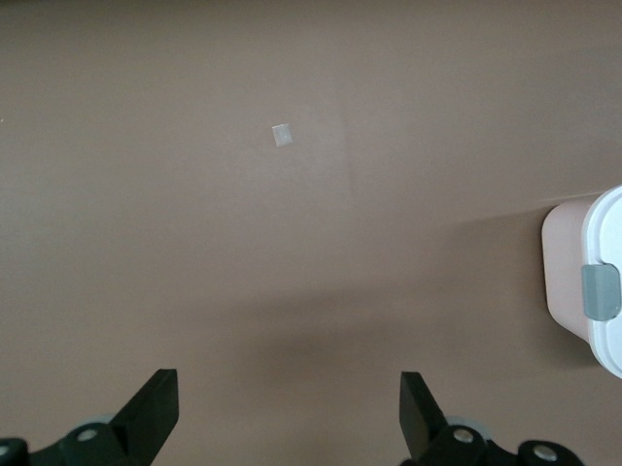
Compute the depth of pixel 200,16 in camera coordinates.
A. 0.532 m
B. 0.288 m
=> A
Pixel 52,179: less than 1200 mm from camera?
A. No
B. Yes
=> B
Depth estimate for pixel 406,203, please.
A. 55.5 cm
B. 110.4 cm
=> A
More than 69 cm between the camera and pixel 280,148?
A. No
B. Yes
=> A
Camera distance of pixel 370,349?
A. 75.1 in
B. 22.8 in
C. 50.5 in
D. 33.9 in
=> B
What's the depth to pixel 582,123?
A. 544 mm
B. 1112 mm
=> A
